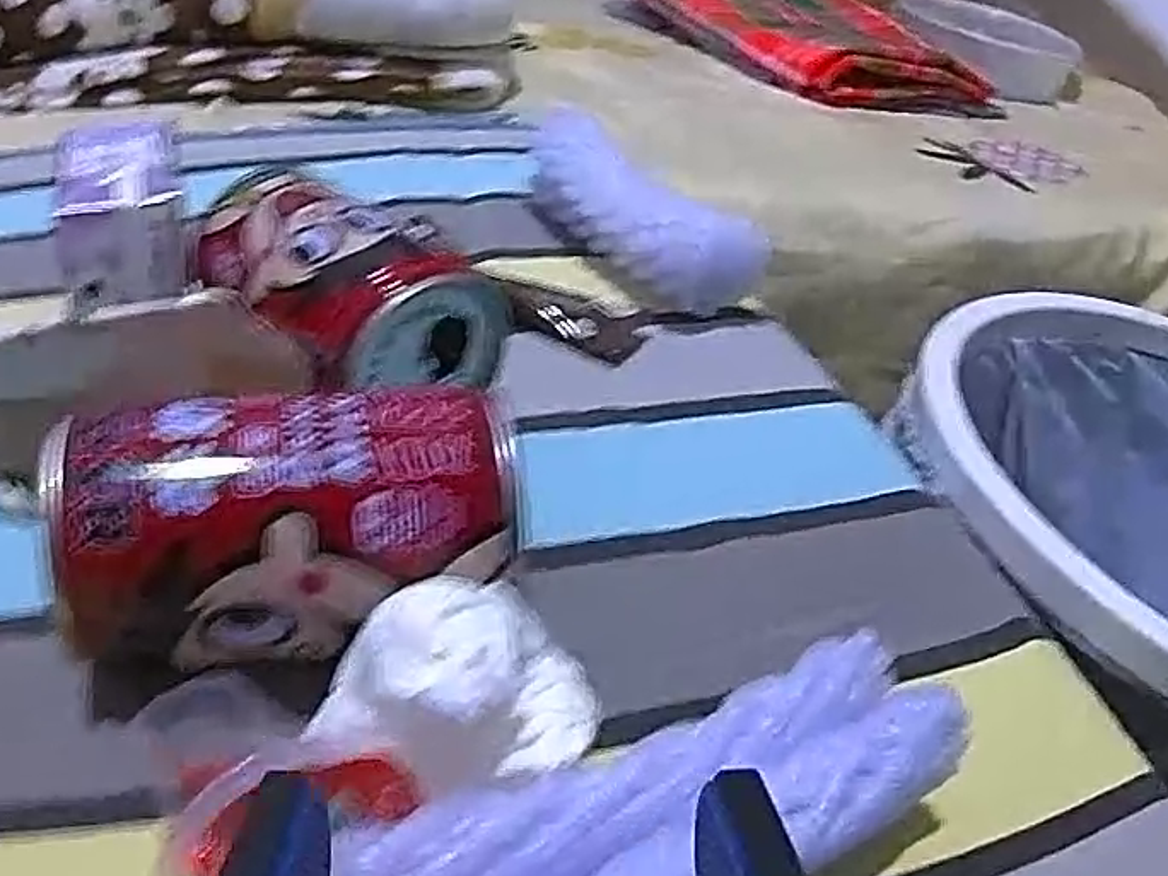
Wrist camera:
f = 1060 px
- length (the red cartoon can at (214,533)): 8 cm
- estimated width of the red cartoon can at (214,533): 5 cm
